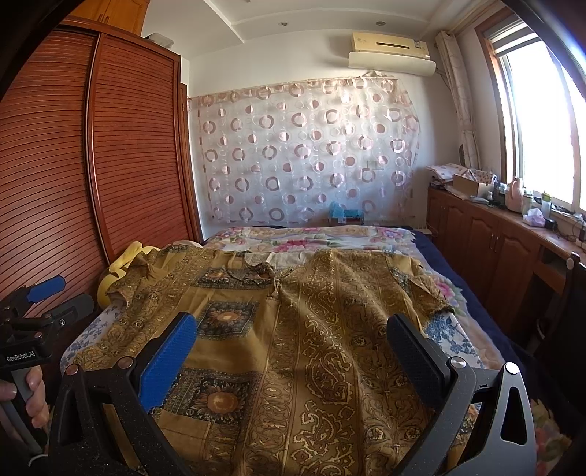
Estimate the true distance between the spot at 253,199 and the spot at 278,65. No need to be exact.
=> Close to 1.4 m.
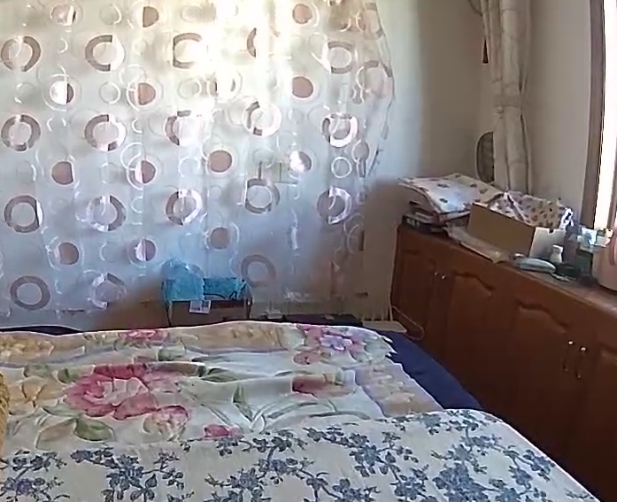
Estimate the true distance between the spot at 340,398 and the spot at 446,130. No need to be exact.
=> Close to 1.7 m.
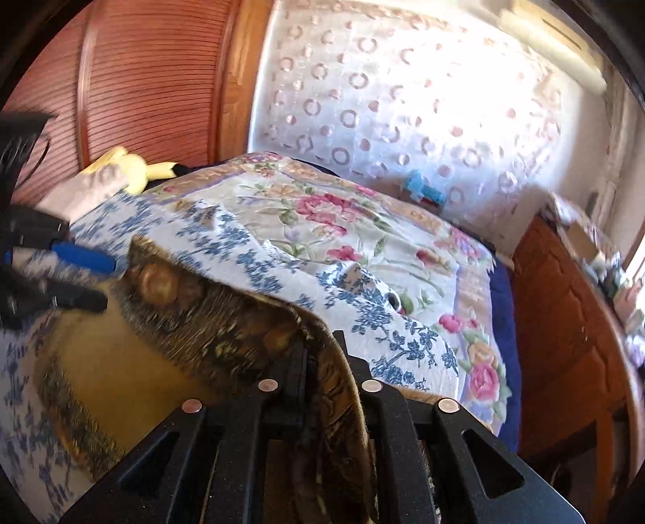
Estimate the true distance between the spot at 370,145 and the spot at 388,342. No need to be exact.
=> Close to 1.8 m.
